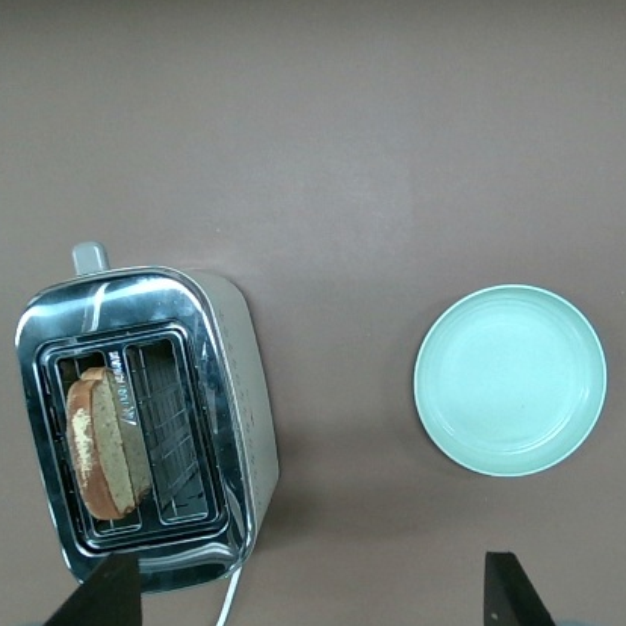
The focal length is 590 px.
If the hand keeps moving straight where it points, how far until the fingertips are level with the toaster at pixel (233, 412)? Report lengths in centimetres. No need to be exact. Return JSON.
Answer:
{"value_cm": 28}
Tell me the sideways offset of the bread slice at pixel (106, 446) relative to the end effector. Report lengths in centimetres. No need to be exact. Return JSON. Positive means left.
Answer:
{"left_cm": 16}
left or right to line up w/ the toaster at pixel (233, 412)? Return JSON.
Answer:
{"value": "left"}
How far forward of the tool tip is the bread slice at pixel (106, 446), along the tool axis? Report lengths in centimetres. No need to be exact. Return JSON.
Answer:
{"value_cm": 24}
